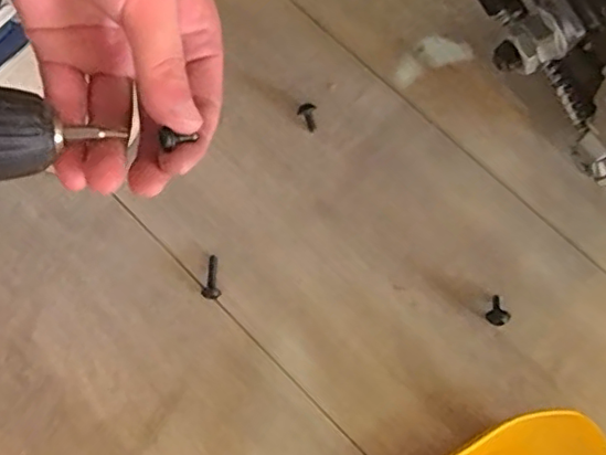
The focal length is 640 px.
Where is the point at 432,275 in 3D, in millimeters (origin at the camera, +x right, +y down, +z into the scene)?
(86, 32, 426)

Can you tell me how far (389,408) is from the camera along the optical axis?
1.308 ft

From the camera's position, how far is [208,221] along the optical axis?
17.01 inches

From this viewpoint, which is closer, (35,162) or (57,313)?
(35,162)

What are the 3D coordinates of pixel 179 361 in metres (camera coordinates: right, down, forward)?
(-0.078, 0.085, 0.401)

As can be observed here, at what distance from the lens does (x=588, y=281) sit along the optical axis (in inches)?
16.95

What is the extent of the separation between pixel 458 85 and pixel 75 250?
0.296 m

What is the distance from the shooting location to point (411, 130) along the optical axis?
461 mm

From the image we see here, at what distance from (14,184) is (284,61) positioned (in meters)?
0.210

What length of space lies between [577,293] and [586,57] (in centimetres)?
18.3

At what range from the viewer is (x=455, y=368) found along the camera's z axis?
1.337 feet

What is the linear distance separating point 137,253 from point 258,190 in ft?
0.303

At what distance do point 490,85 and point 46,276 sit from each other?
33.9cm

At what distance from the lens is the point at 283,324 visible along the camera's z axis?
1.351 ft

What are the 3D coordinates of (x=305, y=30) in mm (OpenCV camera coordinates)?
(2, -149, 482)

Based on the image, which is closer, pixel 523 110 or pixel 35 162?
pixel 35 162

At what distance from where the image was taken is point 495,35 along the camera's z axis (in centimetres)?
48.1

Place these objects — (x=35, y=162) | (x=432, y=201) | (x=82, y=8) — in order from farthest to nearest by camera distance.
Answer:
(x=432, y=201)
(x=82, y=8)
(x=35, y=162)

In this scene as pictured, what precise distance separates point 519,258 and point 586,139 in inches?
4.54

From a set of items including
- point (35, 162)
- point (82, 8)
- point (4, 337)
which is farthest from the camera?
point (4, 337)

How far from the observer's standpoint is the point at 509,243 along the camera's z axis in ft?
1.431

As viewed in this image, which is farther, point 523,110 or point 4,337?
point 523,110

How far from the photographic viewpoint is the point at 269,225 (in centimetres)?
43.4
